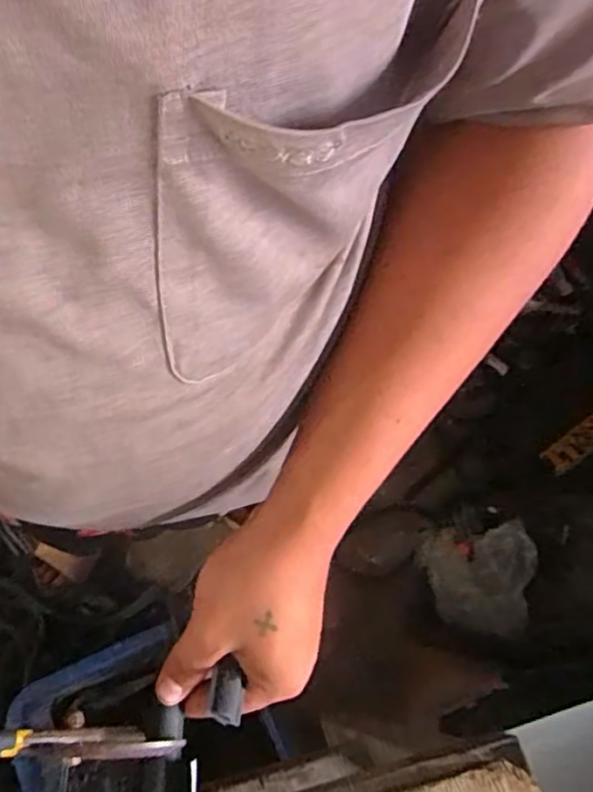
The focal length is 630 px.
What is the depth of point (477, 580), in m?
1.061
